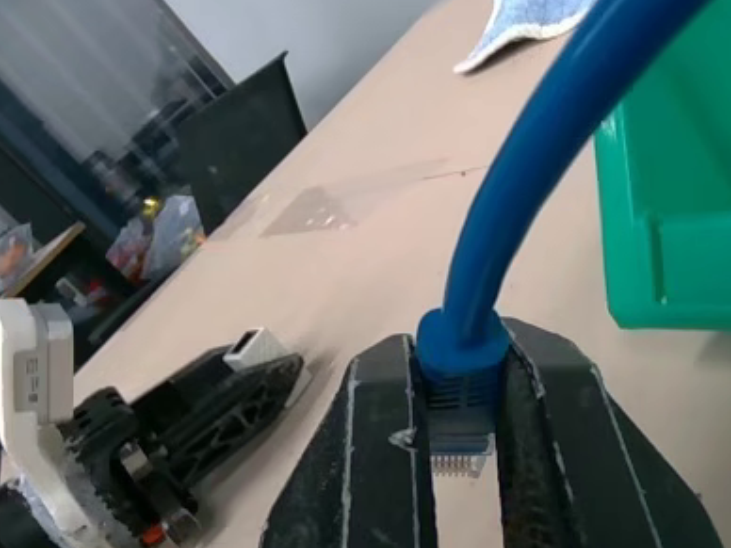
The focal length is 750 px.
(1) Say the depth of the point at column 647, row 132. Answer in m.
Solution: 0.161
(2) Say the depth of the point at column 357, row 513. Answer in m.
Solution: 0.063
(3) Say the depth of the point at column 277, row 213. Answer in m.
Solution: 0.614
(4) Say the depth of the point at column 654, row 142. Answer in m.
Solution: 0.162
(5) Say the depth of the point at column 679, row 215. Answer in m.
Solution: 0.160
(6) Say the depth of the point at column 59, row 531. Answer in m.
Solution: 0.286
